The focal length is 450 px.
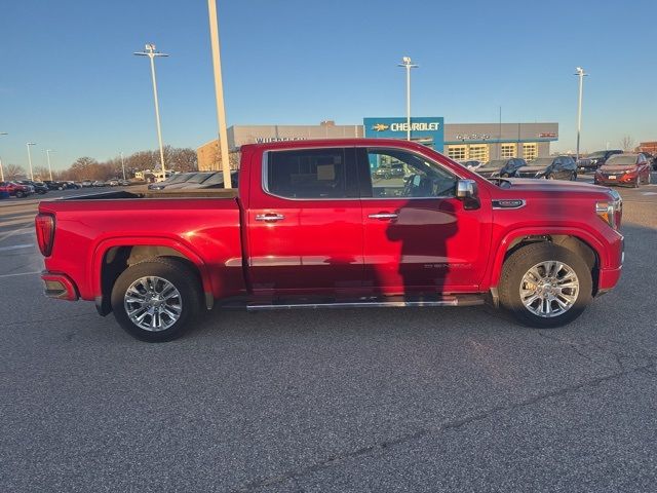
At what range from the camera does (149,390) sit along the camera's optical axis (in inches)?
142

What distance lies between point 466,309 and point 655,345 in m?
1.81

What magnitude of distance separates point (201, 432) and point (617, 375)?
317cm

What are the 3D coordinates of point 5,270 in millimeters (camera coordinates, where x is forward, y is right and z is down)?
(8594, -6156, 460)

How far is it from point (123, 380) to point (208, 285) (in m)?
1.18

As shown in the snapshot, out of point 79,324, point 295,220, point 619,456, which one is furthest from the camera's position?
point 79,324

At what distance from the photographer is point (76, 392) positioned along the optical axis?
3.61 m

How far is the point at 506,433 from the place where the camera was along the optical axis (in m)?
2.86

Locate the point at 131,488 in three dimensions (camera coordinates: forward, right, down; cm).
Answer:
(249, -109, 134)

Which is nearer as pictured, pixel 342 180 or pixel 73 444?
pixel 73 444

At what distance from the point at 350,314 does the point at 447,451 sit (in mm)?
2612

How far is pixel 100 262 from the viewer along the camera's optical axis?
14.7ft

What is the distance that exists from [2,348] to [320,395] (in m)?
3.48

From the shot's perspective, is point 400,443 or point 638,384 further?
point 638,384

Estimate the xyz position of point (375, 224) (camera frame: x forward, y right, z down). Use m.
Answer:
(4.42, 0.46, -0.22)

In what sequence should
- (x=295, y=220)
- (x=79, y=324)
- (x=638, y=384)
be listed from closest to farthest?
1. (x=638, y=384)
2. (x=295, y=220)
3. (x=79, y=324)

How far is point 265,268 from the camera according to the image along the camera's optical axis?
451cm

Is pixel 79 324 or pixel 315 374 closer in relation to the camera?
pixel 315 374

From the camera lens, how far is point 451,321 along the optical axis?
16.1 feet

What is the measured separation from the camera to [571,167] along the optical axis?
25734 millimetres

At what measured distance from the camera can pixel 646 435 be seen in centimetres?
277

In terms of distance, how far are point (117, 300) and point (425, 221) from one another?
125 inches

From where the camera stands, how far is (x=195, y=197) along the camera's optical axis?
4766 mm
